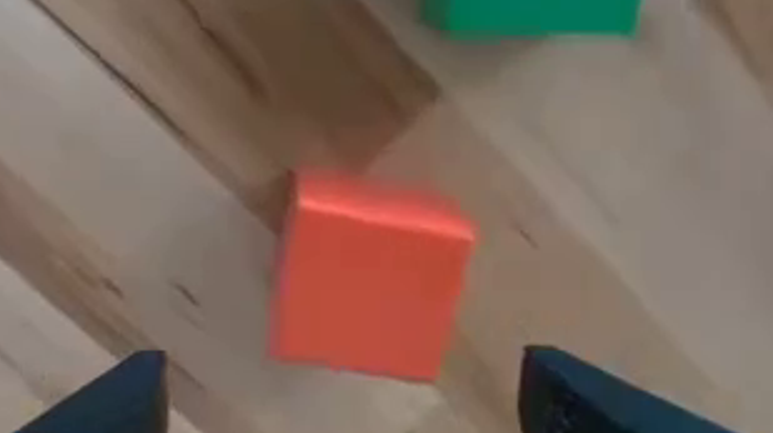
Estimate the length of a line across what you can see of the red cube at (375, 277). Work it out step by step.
Actual size ≈ 3.2 cm
Endpoints: (279, 259), (461, 293)
Size in the image = √((461 − 279)² + (293 − 259)²) = 185 px
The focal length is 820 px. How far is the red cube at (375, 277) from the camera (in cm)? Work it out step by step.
Distance = focal length × actual size ÷ size in the image = 820 × 3.2 ÷ 185 = 14.2 cm
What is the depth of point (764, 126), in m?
0.16
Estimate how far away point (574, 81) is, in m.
0.16
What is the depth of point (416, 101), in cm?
15.8
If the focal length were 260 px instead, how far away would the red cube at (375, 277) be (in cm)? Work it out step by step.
Distance = focal length × actual size ÷ size in the image = 260 × 3.2 ÷ 185 = 4.5 cm
